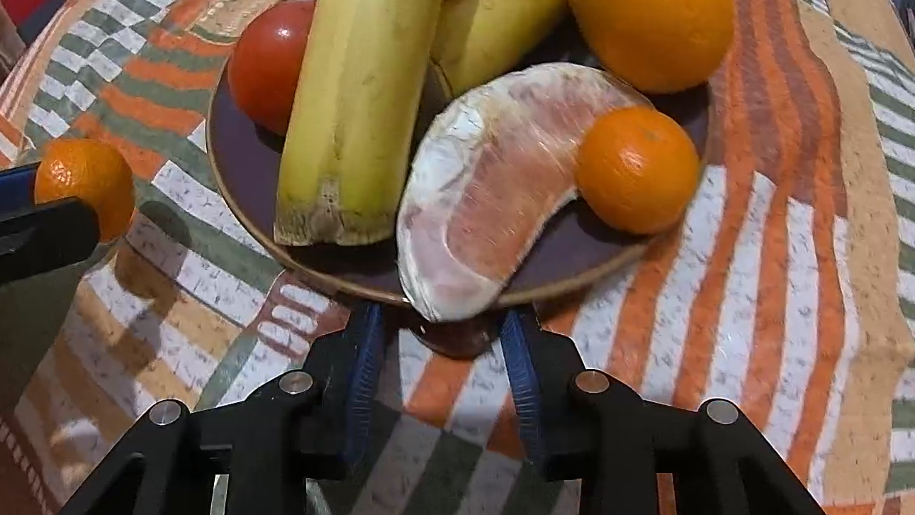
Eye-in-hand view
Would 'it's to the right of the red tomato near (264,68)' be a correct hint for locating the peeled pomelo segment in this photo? yes
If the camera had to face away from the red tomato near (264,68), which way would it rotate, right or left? right
